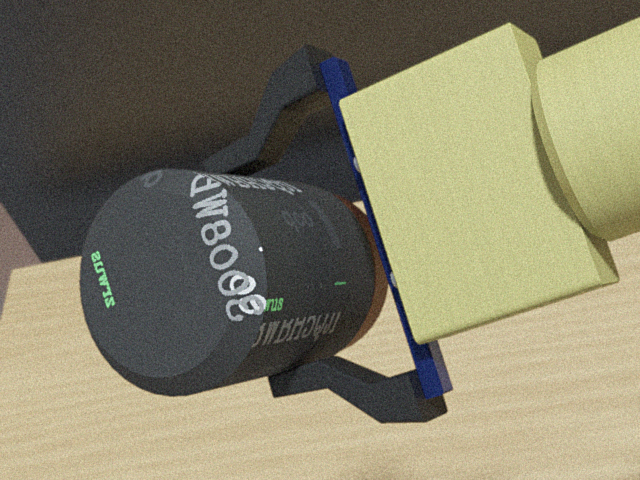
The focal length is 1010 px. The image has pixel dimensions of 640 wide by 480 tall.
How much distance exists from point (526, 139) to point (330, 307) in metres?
0.078

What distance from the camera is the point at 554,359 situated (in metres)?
0.623

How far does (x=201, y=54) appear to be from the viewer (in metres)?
0.724

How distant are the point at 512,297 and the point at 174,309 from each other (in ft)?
0.290

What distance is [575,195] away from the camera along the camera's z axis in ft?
0.804

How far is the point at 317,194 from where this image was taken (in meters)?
0.318

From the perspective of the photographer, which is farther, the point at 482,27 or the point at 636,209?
the point at 482,27

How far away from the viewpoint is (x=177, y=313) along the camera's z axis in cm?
26.7

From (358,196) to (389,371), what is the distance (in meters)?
0.222

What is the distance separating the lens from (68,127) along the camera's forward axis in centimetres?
76.9

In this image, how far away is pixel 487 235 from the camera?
0.264 meters

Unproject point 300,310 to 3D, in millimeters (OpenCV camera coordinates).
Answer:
(-5, 20, 280)

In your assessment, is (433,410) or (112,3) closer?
(433,410)

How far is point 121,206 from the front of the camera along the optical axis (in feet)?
0.904

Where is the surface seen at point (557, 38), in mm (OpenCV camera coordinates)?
(170, -144, 724)

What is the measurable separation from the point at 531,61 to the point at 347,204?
0.302 feet

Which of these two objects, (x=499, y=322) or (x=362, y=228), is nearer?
(x=362, y=228)

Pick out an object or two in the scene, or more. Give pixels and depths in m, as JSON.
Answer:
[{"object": "jar", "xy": [225, 279], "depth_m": 0.260}]
